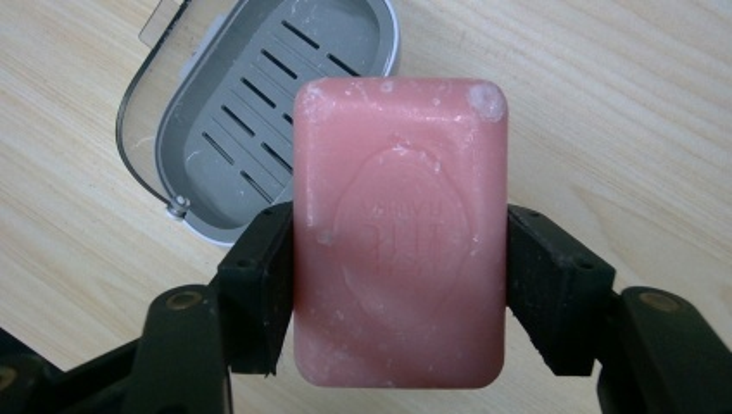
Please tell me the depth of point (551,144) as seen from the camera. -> It's roughly 191 millimeters from the lens.
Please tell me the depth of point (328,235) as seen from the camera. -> It's roughly 85 millimeters from the lens.
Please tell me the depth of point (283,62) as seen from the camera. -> It's roughly 171 millimeters from the lens.
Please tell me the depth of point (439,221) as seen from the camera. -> It's roughly 83 millimeters from the lens.
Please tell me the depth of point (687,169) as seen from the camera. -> It's roughly 183 millimeters from the lens.
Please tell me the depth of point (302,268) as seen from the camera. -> It's roughly 87 millimeters from the lens.
